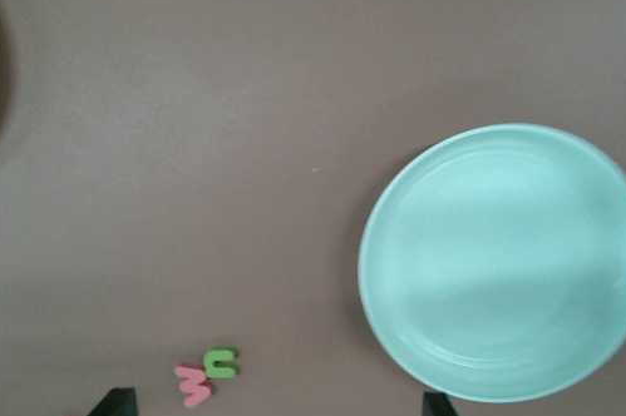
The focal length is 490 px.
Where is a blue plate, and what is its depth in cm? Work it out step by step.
Position in the image: (506, 249)
Edges: (506, 124), (506, 401)
Size in pixels = 401 - 124 = 277 px
True size: about 20.0 cm
Distance = focal length * true size / size in pixels = 490 * 20.0 / 277 = 35.4 cm
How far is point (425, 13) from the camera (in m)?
0.336
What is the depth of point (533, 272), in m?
0.355
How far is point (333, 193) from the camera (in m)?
0.362
